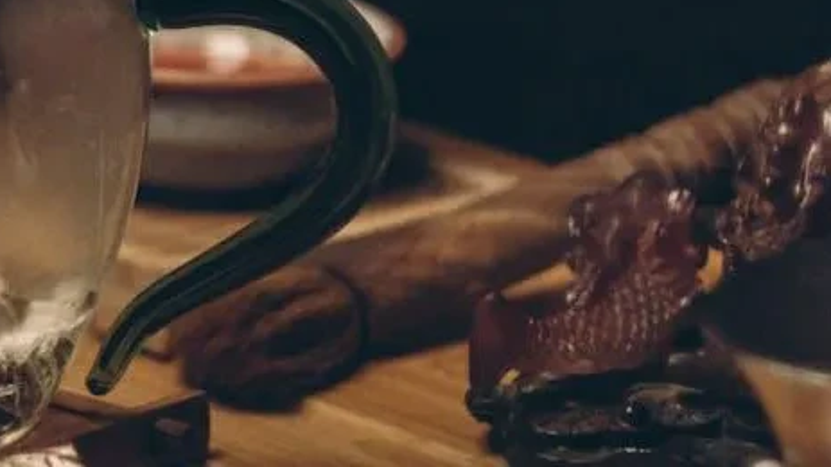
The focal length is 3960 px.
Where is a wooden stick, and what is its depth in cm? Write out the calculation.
Location: (431, 264)
Edge pixels: (189, 378), (781, 87)
Size in the image = √((781 − 189)² + (378 − 87)²) = 660 px
True size ≈ 13.3 cm
Distance from the camera = focal length × true size ÷ size in the image = 3960 × 13.3 ÷ 660 = 79.8 cm
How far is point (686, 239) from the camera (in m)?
0.75
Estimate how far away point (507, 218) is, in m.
0.81
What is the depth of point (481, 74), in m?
0.94
